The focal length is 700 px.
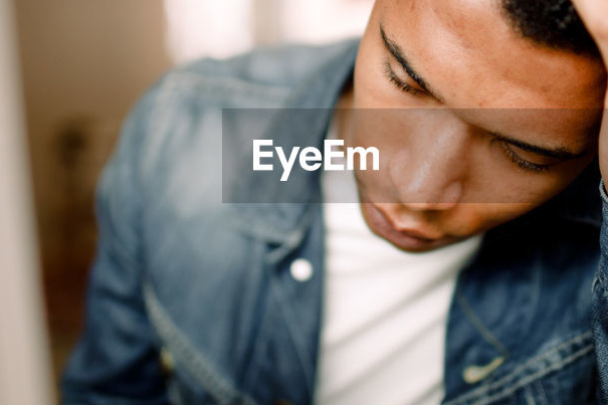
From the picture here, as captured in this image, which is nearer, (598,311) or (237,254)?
(598,311)

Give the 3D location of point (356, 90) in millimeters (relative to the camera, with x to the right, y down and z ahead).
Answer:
(40, -83, 520)

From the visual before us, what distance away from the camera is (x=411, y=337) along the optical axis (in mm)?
639

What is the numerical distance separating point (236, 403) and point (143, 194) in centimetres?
21

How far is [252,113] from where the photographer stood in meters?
0.61

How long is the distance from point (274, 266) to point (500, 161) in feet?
0.84

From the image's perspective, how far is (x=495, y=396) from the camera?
60 cm

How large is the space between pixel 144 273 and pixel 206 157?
0.45 ft

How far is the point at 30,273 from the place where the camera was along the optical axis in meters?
0.24

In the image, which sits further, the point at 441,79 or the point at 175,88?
the point at 175,88

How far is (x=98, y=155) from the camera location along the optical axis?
2.50 ft

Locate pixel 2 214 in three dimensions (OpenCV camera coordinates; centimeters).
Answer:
(-9, 0, 23)

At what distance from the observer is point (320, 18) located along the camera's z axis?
328 centimetres

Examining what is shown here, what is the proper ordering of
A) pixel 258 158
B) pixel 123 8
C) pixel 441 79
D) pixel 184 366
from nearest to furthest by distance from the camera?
pixel 441 79, pixel 258 158, pixel 184 366, pixel 123 8

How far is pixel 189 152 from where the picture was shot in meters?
0.65

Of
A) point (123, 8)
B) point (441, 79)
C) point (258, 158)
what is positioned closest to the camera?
point (441, 79)

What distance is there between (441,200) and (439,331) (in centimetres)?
18

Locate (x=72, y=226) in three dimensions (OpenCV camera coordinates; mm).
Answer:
(-264, 26, 876)

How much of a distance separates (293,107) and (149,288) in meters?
0.23

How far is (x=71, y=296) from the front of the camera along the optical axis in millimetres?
801

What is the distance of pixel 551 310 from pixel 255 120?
0.29m

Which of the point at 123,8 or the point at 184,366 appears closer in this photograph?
the point at 184,366

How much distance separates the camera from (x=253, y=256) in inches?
25.3
